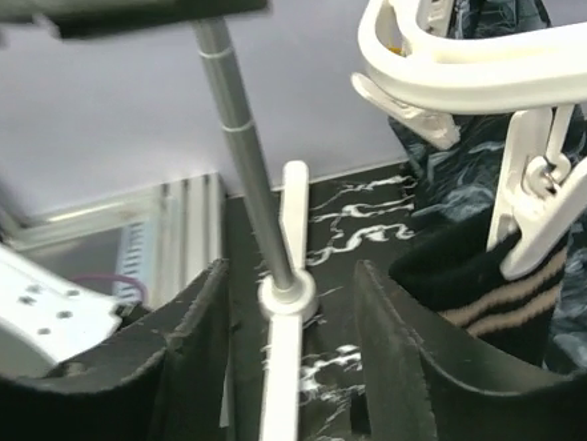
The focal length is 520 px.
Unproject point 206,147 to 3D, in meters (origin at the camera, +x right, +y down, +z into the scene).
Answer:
(-0.113, -0.096, 0.679)

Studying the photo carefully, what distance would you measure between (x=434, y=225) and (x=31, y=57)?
0.46 metres

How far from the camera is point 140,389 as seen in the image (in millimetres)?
64

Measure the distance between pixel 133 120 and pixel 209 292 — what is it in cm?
56.6

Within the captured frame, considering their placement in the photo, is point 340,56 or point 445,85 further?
point 340,56

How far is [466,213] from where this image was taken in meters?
0.46

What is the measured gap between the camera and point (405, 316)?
9.9 cm

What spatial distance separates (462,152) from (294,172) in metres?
0.26

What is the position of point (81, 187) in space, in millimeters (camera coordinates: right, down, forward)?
(-286, -45, 704)

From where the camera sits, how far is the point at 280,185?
2.285 feet

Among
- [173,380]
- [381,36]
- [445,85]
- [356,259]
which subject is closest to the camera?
[173,380]

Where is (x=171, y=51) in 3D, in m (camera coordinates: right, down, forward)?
(-0.136, -0.187, 0.572)

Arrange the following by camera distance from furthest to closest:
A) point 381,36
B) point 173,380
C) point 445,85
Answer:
point 381,36 > point 445,85 > point 173,380

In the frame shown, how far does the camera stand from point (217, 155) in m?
0.69

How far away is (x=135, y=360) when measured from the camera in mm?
80

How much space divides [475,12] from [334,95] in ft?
0.86

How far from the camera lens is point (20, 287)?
1.304 ft

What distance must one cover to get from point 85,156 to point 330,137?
31.6 centimetres

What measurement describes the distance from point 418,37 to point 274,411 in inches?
15.55

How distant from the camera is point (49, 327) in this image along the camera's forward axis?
391 mm

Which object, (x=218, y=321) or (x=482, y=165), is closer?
(x=218, y=321)

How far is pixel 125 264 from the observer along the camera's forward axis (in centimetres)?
64.1
